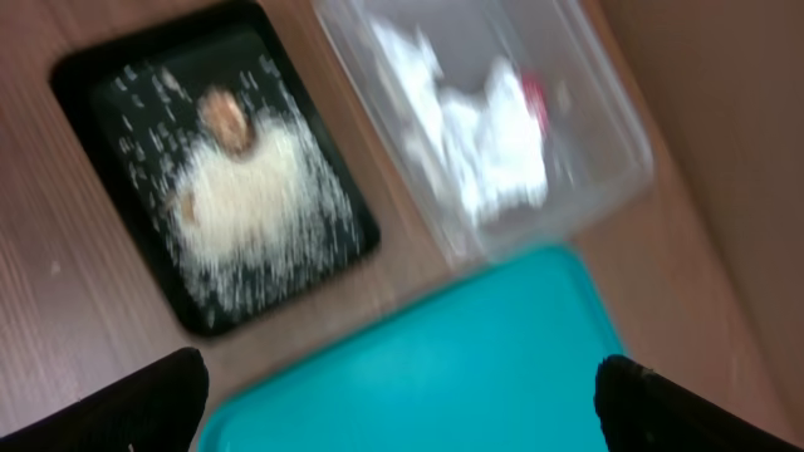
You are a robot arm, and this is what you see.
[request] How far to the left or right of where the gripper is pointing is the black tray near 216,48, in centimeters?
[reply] 18.2 cm left
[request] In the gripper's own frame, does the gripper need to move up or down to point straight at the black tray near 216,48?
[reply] Up
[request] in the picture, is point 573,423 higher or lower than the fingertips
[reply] Lower
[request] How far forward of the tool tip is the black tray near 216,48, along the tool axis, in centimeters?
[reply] Roughly 35.8 cm
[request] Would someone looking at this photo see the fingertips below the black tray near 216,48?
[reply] Yes
